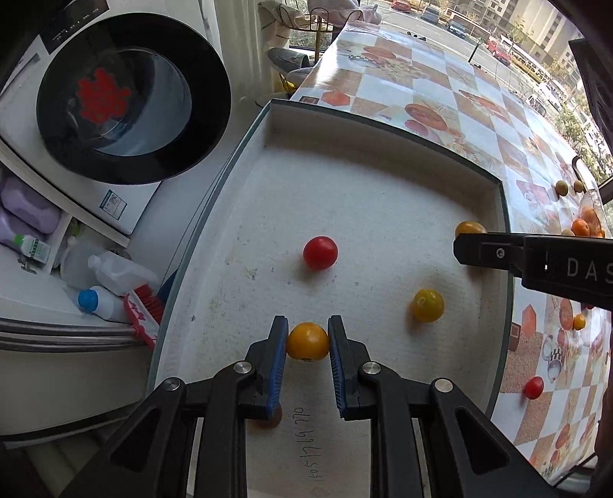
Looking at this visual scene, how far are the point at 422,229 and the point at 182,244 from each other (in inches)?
30.11

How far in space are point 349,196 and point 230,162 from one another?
0.087 m

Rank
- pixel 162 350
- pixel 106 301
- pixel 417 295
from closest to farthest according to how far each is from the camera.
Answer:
pixel 162 350 → pixel 417 295 → pixel 106 301

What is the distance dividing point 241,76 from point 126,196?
70.4 cm

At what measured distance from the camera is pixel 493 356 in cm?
11.6

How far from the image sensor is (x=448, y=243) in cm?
16.0

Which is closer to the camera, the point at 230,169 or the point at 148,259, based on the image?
the point at 230,169

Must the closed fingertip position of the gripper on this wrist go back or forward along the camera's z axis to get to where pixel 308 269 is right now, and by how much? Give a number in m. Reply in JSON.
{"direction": "forward", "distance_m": 0.019}

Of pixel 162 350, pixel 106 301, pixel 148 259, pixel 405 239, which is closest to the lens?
pixel 162 350

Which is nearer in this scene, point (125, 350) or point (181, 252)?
point (125, 350)

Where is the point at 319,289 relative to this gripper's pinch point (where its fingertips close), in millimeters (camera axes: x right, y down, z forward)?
(7, -18, 15)

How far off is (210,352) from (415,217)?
173 mm

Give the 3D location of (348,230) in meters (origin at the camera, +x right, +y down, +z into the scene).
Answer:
(0.027, -0.021, 0.158)

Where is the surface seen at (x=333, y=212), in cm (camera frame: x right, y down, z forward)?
(1.7, -3.4, 16.2)

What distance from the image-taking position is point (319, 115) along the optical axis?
157 mm

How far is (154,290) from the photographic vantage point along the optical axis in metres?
0.607

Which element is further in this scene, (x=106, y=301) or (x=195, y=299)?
(x=106, y=301)

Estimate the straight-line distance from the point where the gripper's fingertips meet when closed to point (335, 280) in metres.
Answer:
0.033

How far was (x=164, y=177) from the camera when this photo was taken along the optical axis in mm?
538

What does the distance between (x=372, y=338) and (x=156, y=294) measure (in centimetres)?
67.4

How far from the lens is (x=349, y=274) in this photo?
0.490ft

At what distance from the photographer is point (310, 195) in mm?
165

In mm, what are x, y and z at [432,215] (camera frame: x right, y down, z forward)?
(98, -36, 166)

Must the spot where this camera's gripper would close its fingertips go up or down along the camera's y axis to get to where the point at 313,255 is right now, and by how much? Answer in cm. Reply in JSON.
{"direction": "up", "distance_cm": 3.8}

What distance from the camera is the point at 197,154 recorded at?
0.485 m

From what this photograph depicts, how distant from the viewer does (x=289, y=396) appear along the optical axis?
0.126 meters

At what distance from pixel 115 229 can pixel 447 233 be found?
934 millimetres
